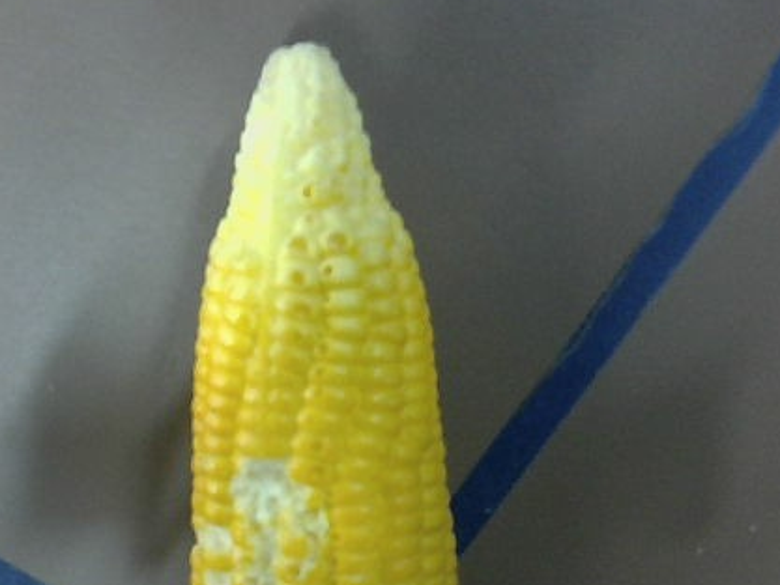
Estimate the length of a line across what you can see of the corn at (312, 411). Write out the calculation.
True span: about 4.3 cm
Opposite edges: (193, 414), (438, 408)
Apparent span = sqrt((438 - 193)^2 + (414 - 408)^2) = 245 px
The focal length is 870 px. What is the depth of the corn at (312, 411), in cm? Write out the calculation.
Distance from the camera = focal length * true span / apparent span = 870 * 4.3 / 245 = 15.3 cm
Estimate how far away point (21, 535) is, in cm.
18.6
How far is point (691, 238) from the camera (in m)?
0.18
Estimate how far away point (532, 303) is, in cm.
18.5
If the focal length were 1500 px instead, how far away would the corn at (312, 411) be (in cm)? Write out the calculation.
Distance from the camera = focal length * true span / apparent span = 1500 * 4.3 / 245 = 26.3 cm
